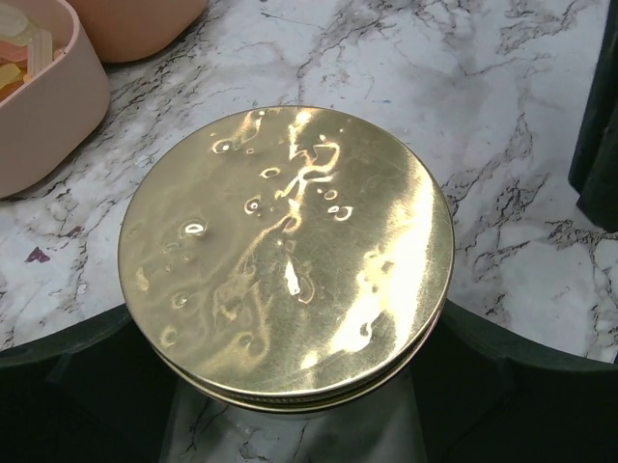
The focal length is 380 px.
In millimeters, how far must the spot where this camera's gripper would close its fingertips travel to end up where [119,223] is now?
85

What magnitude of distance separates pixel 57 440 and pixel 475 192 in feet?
0.586

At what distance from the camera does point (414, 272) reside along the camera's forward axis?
0.279 ft

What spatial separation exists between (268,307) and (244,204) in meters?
0.027

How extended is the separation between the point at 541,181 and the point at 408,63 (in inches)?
4.05

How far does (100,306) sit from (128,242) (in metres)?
0.077

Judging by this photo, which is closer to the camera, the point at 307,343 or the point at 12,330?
the point at 307,343

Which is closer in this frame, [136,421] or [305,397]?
[305,397]

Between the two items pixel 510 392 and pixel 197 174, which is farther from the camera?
pixel 197 174

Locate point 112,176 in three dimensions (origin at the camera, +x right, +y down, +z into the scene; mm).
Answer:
(-96, -29, 180)

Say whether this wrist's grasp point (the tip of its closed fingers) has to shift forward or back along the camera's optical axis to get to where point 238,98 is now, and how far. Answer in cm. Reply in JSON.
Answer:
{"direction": "forward", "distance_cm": 5.8}

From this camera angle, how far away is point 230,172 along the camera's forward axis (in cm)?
10.0

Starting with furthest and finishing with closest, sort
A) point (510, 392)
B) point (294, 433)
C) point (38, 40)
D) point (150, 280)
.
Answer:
1. point (38, 40)
2. point (294, 433)
3. point (150, 280)
4. point (510, 392)

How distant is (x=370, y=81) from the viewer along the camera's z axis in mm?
217

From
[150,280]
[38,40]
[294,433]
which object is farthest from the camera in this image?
[38,40]

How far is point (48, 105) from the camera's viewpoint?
0.156 metres

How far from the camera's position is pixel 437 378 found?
10.1 centimetres

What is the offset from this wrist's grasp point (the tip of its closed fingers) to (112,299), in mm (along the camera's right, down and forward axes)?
(-74, 7, 2)

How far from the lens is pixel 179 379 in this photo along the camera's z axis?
0.137 meters

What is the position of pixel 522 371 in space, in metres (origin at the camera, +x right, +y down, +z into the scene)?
(0.034, 0.022, 0.061)

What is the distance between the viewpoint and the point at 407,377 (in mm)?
139

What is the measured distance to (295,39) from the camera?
233mm

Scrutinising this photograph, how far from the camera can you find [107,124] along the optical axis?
195mm

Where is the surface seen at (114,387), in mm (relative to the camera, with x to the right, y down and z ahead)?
(-46, 36, 88)

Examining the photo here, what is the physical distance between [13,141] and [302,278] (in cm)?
14.2

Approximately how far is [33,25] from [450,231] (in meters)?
0.228

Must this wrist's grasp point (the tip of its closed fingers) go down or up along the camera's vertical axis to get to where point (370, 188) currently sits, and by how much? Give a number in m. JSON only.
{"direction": "up", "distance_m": 0.031}
